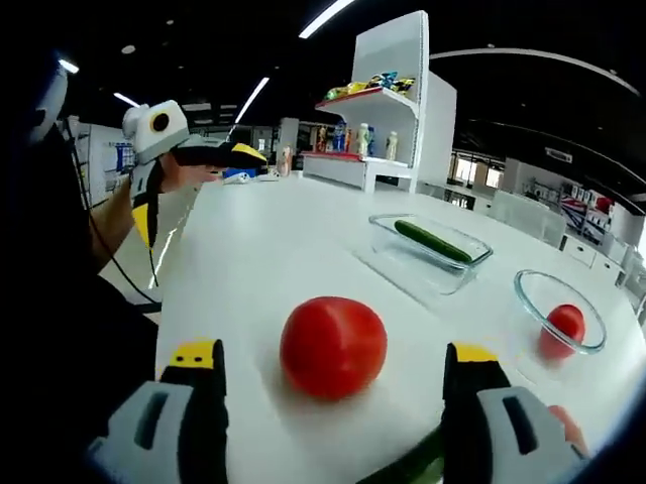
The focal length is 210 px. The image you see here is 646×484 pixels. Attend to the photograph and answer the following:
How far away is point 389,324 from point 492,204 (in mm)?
1055

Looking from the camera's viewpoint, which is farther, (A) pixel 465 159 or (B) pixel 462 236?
(A) pixel 465 159

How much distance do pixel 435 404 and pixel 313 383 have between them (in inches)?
3.95

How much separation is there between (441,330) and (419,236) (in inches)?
7.52

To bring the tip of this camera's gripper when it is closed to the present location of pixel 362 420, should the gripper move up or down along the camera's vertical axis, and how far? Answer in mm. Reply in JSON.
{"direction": "down", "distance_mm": 67}

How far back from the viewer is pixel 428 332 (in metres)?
0.19

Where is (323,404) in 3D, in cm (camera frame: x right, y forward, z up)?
(-0.9, 11.8, -11.5)

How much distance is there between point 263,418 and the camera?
10.0 centimetres

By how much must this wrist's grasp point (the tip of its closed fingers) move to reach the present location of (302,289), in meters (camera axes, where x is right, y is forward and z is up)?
(-0.052, 0.120, -0.001)

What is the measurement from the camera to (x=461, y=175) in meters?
5.49

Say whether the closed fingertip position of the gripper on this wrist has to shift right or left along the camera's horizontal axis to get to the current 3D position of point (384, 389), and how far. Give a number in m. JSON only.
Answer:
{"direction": "right", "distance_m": 0.025}

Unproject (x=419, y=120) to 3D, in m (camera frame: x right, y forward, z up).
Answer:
(0.467, 0.989, 0.689)

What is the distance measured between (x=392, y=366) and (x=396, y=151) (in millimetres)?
1211

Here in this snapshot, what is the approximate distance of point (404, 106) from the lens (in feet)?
3.06

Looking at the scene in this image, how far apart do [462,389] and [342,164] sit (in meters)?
1.13

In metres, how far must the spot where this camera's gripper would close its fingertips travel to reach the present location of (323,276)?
0.15

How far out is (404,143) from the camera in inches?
42.57

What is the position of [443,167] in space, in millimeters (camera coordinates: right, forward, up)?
(1739, 2991, 1218)

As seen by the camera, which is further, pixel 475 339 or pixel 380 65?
pixel 380 65

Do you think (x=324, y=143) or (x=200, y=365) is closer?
(x=200, y=365)

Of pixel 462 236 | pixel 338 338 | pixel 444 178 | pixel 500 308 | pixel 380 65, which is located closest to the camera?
pixel 338 338

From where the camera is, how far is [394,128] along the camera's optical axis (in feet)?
3.63

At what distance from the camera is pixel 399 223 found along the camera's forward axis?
14.71 inches

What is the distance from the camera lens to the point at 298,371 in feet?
0.35

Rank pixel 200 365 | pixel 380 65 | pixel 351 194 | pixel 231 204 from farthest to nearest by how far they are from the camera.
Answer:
pixel 380 65 > pixel 351 194 > pixel 231 204 > pixel 200 365

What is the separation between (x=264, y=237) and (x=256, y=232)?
3.2 cm

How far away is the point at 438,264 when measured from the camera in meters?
0.34
